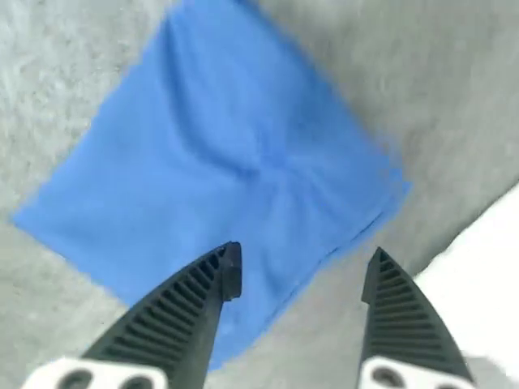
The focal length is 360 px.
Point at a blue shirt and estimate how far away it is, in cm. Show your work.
Position in the image: (236, 162)
Endpoints: (108, 95), (327, 262)
Size in the image = sqrt((327 - 108)^2 + (262 - 95)^2) = 275 px
True size: about 15.7 cm
Depth = focal length * true size / size in the image = 360 * 15.7 / 275 = 20.6 cm
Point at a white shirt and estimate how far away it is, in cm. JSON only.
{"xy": [478, 268], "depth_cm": 20.0}
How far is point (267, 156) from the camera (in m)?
0.206
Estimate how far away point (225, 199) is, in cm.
21.3
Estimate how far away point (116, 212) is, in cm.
21.7
